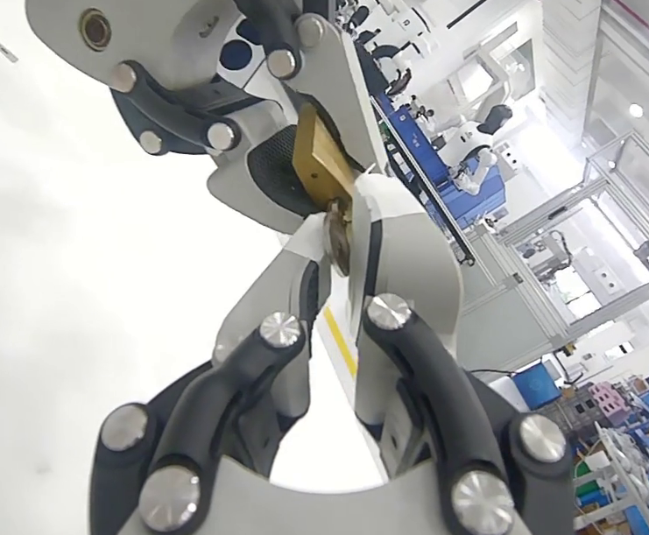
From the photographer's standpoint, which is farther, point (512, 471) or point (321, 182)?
point (321, 182)

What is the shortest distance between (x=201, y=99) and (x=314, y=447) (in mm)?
340

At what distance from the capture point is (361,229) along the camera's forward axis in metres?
0.10

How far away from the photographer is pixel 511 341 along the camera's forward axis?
3026 mm

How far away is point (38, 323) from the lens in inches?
9.19

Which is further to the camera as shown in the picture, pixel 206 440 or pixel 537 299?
pixel 537 299

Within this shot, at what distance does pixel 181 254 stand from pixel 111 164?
10.0 centimetres

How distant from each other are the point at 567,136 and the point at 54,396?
669.6cm

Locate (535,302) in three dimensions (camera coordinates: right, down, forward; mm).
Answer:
(1503, 239, 2984)

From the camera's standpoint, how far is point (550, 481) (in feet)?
0.22

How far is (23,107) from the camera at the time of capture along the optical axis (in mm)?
296

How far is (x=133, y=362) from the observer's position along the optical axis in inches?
10.80

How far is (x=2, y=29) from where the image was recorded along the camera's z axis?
1.033ft

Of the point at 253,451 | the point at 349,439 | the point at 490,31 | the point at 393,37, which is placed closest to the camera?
the point at 253,451

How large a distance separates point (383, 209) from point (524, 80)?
22.474 ft

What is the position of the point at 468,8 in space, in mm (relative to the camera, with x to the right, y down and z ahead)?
(2048, -3579, 5396)

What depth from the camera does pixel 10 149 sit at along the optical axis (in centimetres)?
27.1

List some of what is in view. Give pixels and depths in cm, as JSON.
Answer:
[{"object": "key", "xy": [339, 236], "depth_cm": 12.1}]
